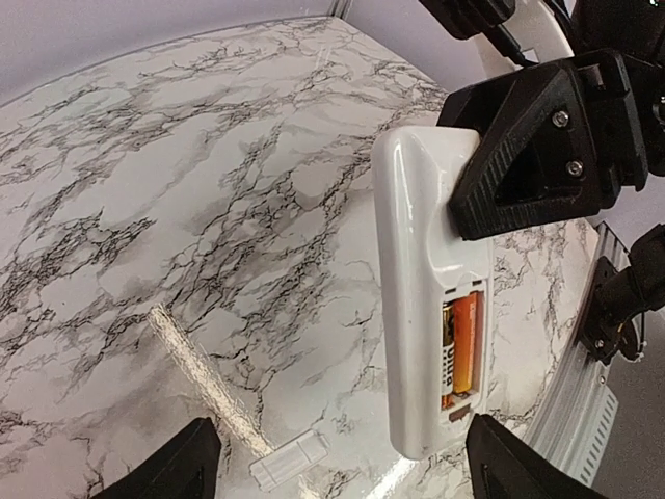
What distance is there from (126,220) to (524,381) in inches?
16.37

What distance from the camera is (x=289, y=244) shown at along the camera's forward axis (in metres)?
0.316

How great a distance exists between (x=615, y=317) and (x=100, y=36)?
0.847m

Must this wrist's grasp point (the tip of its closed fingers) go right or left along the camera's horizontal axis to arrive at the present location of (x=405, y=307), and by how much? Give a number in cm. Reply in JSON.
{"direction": "right", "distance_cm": 2.1}

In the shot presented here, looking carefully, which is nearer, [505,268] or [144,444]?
[144,444]

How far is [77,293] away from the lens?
23.2cm

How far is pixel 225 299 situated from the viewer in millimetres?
272

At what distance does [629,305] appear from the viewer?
13.79 inches

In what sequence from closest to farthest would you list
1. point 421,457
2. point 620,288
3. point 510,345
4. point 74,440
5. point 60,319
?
1. point 421,457
2. point 74,440
3. point 60,319
4. point 510,345
5. point 620,288

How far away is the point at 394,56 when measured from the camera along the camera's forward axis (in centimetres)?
60.4

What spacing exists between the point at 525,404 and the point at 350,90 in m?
0.468

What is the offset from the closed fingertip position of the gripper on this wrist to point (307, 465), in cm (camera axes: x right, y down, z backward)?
(-2.4, 9.7, -12.9)

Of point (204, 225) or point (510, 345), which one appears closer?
point (204, 225)

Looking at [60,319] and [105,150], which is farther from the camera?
[105,150]

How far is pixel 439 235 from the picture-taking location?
0.363 ft

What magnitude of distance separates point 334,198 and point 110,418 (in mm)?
288

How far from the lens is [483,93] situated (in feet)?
0.448

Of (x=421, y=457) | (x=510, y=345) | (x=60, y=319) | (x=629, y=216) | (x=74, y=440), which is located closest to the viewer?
(x=421, y=457)

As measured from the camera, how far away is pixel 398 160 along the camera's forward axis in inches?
4.17

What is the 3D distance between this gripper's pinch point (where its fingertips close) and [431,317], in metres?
0.050

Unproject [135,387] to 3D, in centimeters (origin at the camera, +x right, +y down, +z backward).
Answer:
(-14.8, 9.5, -21.4)

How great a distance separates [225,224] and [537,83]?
0.270 meters

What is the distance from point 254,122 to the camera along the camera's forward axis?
389 millimetres

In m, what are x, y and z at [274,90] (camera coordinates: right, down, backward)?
(-0.087, -0.224, -0.434)

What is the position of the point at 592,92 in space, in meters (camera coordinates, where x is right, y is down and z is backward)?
(0.106, -0.069, -0.109)

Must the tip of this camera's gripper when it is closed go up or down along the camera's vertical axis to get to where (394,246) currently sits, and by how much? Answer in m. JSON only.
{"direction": "up", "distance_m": 0.056}

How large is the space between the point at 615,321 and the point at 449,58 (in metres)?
0.555
